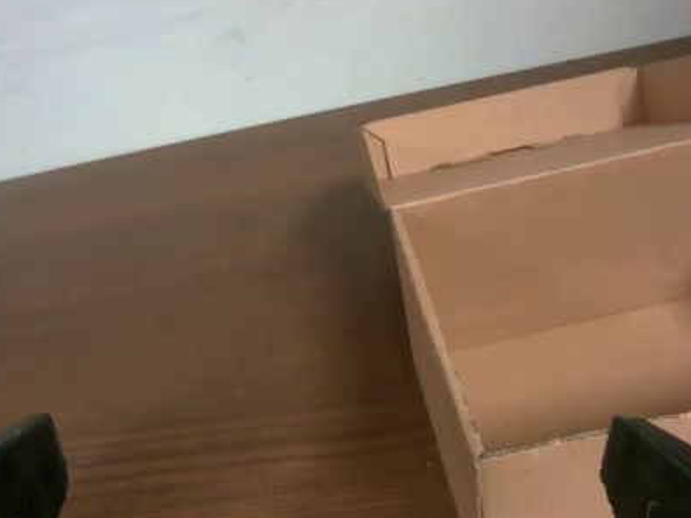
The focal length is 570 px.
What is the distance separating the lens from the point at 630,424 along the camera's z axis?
9.0 cm

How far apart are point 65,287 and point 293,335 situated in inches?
8.30

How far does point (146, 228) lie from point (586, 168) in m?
0.366

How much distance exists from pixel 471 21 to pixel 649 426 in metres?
0.548

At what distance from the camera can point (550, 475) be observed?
157mm

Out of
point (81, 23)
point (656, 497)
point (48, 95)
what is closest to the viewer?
point (656, 497)

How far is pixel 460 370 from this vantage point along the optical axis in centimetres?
30.7

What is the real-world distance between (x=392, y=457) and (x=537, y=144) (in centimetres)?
20.1

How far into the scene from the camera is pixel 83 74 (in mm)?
572

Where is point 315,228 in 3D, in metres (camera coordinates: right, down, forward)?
(-0.023, -0.024, 0.437)

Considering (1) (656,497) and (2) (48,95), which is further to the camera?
(2) (48,95)

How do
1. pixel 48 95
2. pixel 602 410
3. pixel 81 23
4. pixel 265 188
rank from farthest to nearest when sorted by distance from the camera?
pixel 48 95 > pixel 81 23 > pixel 265 188 > pixel 602 410

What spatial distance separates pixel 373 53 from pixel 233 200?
219mm

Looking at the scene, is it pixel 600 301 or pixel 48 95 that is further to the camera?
pixel 48 95

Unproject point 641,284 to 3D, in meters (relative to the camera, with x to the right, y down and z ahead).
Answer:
(0.158, 0.013, 0.304)

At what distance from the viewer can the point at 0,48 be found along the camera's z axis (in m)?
0.551

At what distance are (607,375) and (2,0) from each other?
0.601 m

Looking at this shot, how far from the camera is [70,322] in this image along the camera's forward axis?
407 millimetres

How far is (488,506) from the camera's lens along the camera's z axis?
16.0 centimetres

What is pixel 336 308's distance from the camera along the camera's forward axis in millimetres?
364

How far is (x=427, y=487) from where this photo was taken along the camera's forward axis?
0.261 m

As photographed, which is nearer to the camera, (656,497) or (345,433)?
(656,497)

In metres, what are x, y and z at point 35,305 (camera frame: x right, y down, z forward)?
(-0.239, 0.036, 0.434)
